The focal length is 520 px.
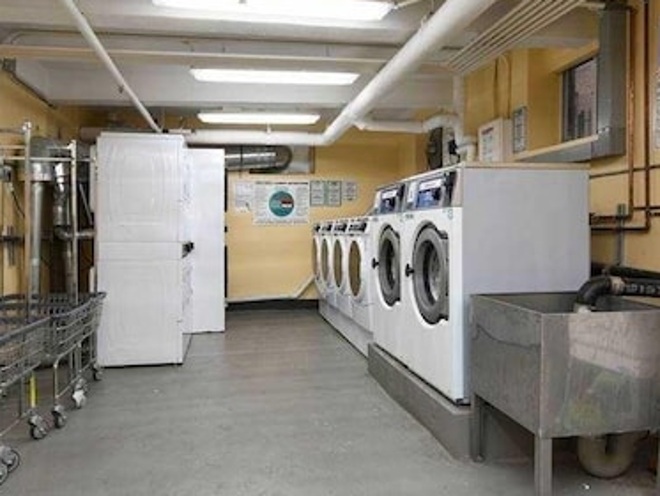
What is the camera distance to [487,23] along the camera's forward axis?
130 inches

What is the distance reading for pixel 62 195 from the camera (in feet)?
14.4

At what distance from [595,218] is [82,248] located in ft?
15.7

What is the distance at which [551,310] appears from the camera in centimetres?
267

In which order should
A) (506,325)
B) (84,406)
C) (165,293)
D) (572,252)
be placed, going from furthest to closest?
(165,293) → (84,406) → (572,252) → (506,325)

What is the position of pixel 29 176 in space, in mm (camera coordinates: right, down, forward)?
(-1791, -432, 3102)

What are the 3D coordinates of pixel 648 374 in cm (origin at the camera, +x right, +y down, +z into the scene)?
(124, 49, 204)

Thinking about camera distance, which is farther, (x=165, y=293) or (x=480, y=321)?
(x=165, y=293)

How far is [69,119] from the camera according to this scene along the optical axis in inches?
233

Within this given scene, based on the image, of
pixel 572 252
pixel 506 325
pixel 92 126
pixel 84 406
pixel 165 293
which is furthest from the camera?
pixel 92 126

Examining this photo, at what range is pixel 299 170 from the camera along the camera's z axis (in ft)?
24.1

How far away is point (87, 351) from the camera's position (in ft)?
13.4

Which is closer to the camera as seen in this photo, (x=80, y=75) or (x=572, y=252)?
(x=572, y=252)

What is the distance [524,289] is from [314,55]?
7.43 feet

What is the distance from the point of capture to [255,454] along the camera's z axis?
104 inches

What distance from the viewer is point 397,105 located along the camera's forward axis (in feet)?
17.0

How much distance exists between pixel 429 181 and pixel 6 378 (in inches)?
92.2

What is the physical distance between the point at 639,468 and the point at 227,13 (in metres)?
3.10

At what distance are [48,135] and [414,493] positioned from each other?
488 centimetres

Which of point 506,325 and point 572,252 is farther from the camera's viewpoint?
point 572,252

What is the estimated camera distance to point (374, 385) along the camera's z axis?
3.70 meters

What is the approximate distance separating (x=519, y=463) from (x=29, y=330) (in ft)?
8.09

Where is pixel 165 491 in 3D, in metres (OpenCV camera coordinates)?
(-0.70, 1.04, 2.30)
